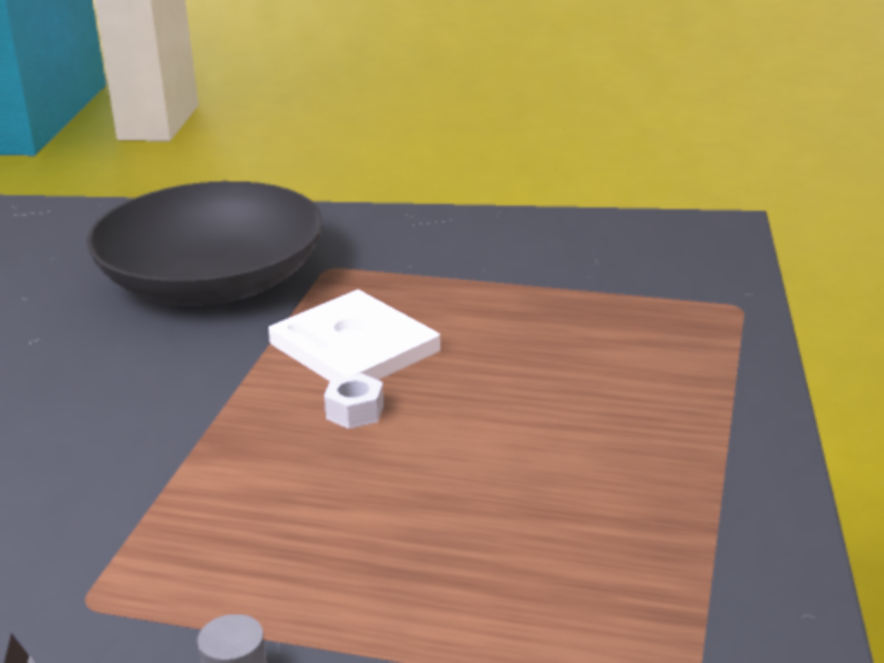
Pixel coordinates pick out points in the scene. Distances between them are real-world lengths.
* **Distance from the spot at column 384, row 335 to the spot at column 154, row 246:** 9.2 inches
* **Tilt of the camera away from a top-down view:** 60°
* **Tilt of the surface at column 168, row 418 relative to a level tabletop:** 0°
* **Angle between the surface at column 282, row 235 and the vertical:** 52°
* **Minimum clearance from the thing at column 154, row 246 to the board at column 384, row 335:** 1.4 inches
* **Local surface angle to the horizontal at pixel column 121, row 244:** 47°
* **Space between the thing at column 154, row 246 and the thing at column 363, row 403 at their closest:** 4.7 inches
